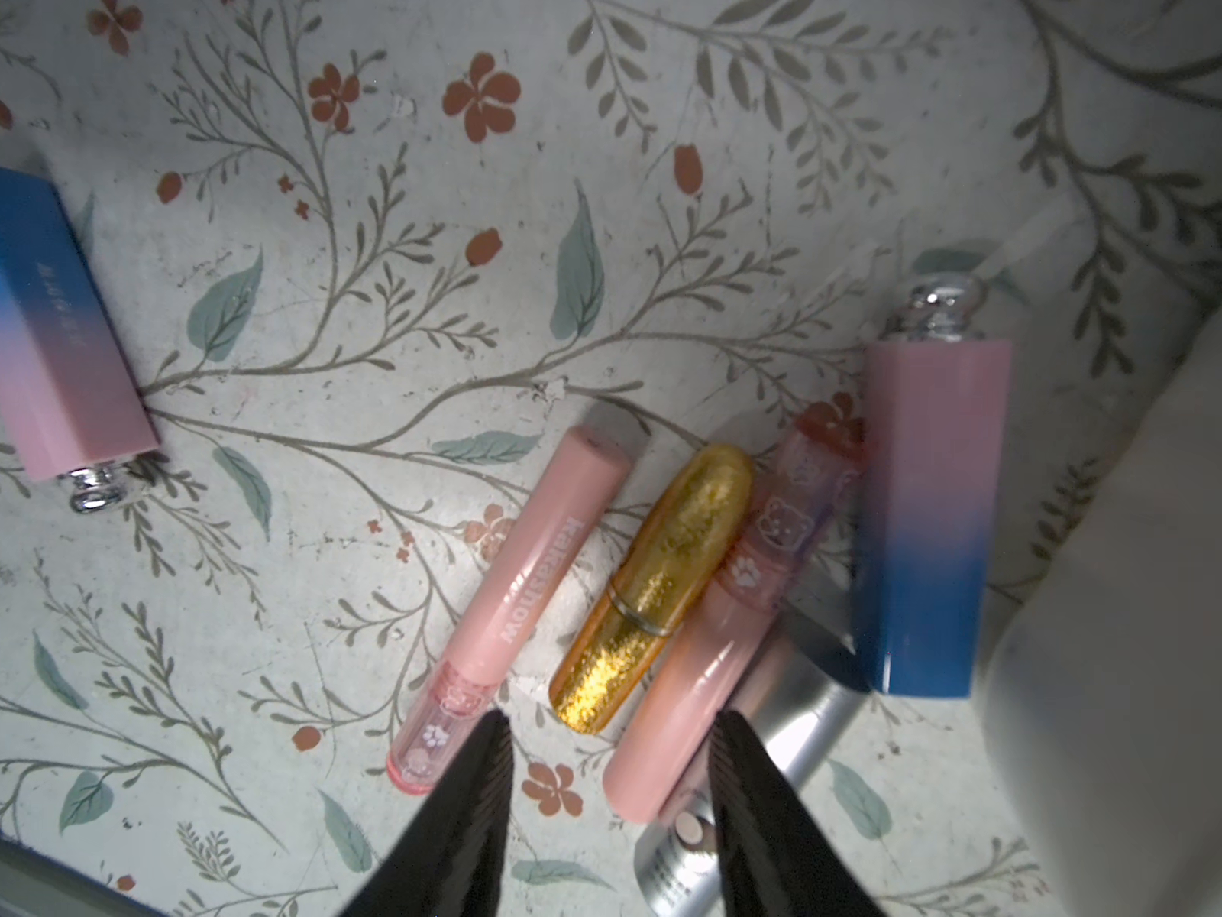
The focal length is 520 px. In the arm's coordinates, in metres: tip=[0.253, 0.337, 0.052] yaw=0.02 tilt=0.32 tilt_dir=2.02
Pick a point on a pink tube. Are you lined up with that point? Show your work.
Pink tube: pixel (534, 571)
Where the gripper would land: (638, 656)
Error right in the image ≈ -0.026 m
Error up in the image ≈ 0.019 m
Image right, in the arm's axes = (cos(yaw), sin(yaw)) = (cos(0.02), sin(0.02)) = (1.000, 0.020)
Image up, in the arm's axes = (-sin(yaw), cos(yaw)) = (-0.020, 1.000)
Move = error right * image right + error up * image up = -0.026 * (1.000, 0.020) + 0.019 * (-0.020, 1.000) = (-0.026, 0.018) m
Goal = tip + move = (0.253, 0.337) + (-0.026, 0.018) = (0.227, 0.355) m
Length of the move = sqrt((-0.026)^2 + 0.018^2) = 0.032 m
Lined up (within 0.02 m)? 0.032 >= 0.02, so no
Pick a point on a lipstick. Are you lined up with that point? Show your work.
Lipstick: pixel (653, 588)
Where the gripper would land: (638, 656)
Error right in the image ≈ 0.003 m
Error up in the image ≈ 0.017 m
Image right, in the arm's axes = (cos(yaw), sin(yaw)) = (cos(0.02), sin(0.02)) = (1.000, 0.020)
Image up, in the arm's axes = (-sin(yaw), cos(yaw)) = (-0.020, 1.000)
Move = error right * image right + error up * image up = 0.003 * (1.000, 0.020) + 0.017 * (-0.020, 1.000) = (0.003, 0.017) m
Goal = tip + move = (0.253, 0.337) + (0.003, 0.017) = (0.256, 0.354) m
Length of the move = sqrt(0.003^2 + 0.017^2) = 0.017 m
Lined up (within 0.02 m)? 0.017 < 0.02, so yes
